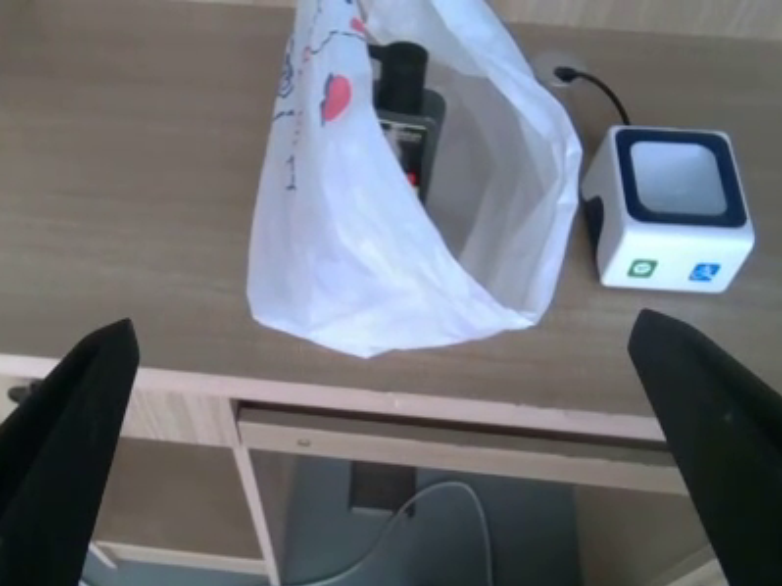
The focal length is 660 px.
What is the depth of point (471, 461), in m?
0.54
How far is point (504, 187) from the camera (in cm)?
46.2
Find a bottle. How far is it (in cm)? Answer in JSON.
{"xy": [410, 106], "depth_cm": 43.4}
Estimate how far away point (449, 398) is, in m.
0.42
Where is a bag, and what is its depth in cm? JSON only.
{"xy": [381, 277], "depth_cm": 35.3}
